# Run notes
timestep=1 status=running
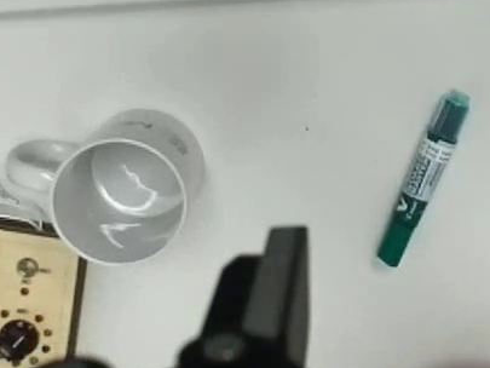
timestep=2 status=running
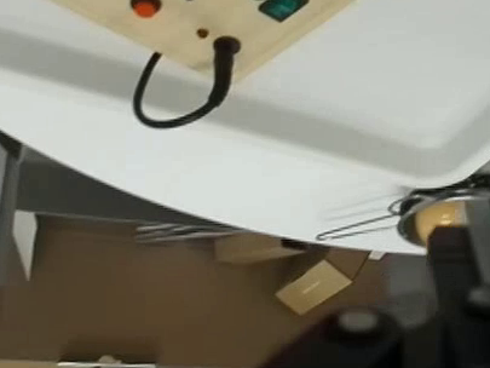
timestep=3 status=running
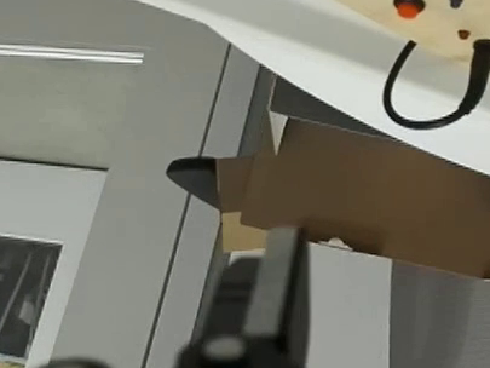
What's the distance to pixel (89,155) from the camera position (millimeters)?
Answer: roughly 3292 millimeters
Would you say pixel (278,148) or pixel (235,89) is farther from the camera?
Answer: pixel (235,89)
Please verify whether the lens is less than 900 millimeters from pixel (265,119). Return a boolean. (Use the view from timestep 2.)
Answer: true
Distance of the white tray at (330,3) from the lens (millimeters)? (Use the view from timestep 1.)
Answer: roughly 609 millimeters
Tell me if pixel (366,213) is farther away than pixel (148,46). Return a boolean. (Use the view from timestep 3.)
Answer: false
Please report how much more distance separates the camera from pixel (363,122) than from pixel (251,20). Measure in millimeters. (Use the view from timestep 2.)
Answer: roughly 126 millimeters
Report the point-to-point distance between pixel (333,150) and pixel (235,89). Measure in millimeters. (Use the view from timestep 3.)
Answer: roughly 748 millimeters
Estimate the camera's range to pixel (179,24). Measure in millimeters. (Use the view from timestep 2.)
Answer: roughly 440 millimeters
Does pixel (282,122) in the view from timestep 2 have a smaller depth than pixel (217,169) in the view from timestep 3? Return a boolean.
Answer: true
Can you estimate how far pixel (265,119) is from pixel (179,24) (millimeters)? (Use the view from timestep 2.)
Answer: roughly 120 millimeters
